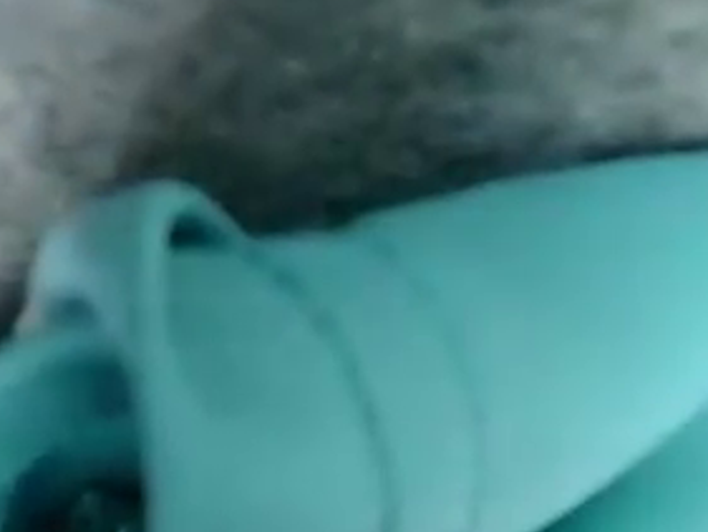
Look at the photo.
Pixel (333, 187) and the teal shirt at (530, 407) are 2 cm apart.
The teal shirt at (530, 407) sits 8 cm from the camera.
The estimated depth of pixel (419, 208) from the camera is 8 cm.
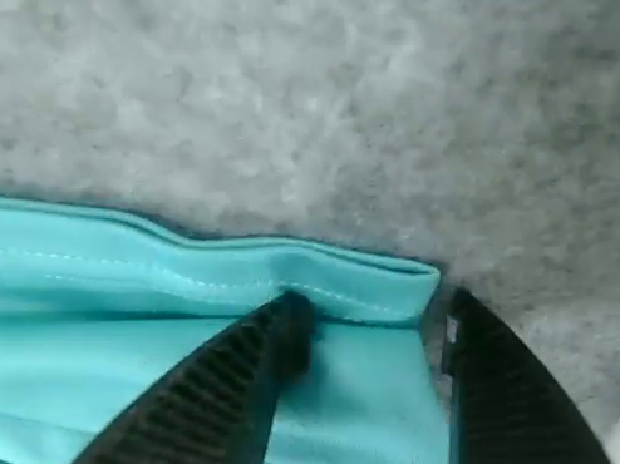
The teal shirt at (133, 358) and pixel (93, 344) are 1 cm apart.
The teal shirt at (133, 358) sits 12 cm from the camera.
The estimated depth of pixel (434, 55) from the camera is 8 cm.
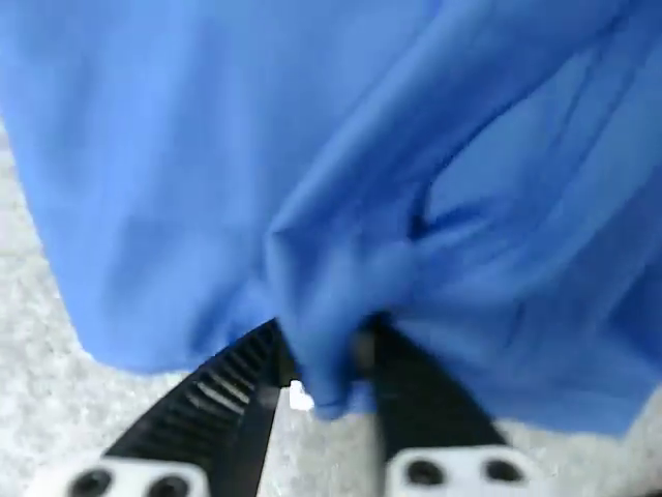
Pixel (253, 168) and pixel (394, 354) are 6 cm apart.
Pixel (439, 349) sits 12 cm from the camera.
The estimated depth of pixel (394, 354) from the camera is 11 cm.
